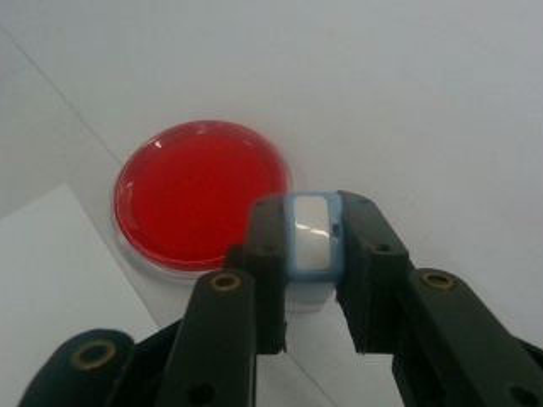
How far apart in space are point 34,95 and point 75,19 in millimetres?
72

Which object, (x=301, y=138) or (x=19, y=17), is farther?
(x=19, y=17)

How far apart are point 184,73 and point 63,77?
0.07 meters

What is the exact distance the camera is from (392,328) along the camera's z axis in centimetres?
7.6

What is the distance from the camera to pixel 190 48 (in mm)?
231

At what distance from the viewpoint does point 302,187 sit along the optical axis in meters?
0.18

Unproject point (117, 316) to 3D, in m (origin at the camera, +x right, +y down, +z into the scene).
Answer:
(-0.062, 0.046, 0.149)

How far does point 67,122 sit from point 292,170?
12.8 cm

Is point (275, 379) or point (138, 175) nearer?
point (275, 379)

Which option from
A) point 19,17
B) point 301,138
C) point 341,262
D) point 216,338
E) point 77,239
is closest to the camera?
point 216,338

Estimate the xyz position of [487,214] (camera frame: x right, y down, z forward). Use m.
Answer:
(0.099, 0.005, 0.166)

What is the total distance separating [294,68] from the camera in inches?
8.63

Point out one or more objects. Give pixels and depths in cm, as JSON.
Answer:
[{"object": "small blue block", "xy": [311, 236], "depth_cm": 9.0}]

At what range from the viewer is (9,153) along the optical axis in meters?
0.19

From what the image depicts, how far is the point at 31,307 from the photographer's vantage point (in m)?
0.15

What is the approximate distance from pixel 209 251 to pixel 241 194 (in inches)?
1.16

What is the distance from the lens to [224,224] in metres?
0.15

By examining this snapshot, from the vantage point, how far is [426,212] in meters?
0.17
